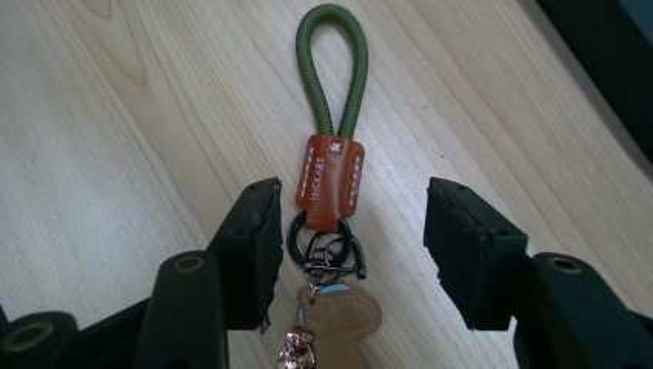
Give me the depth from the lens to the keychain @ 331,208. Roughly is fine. 14cm.
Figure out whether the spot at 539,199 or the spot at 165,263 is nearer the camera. The spot at 165,263.
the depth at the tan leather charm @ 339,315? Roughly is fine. 14cm.
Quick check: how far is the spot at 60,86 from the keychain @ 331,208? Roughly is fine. 14cm.
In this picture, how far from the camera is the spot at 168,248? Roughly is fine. 15cm.
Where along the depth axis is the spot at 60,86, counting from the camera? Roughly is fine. 16cm.
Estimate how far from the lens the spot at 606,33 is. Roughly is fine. 14cm.
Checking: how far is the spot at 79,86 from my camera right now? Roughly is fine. 16cm.
